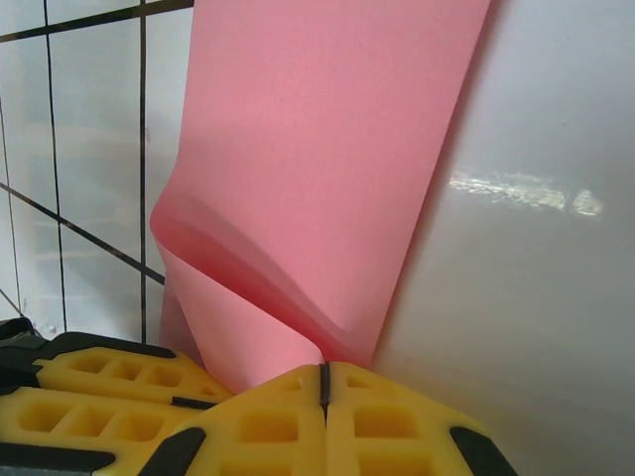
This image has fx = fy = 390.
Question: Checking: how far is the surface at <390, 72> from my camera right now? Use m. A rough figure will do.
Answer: 0.08 m.

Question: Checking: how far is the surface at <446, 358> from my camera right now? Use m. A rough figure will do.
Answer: 0.08 m.

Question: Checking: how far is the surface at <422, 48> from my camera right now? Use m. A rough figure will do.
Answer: 0.08 m.

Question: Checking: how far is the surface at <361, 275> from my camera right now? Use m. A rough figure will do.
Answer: 0.10 m.

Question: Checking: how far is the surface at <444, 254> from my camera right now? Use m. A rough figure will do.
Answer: 0.08 m.

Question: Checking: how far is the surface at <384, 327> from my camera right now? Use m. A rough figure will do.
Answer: 0.09 m.

